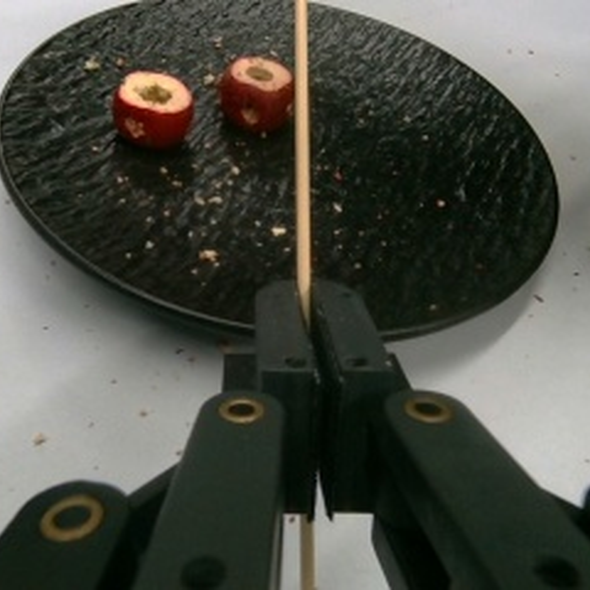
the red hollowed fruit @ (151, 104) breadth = 2.8 centimetres
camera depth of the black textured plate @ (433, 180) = 20.9 centimetres
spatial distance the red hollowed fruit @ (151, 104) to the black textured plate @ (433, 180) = 11.2 centimetres
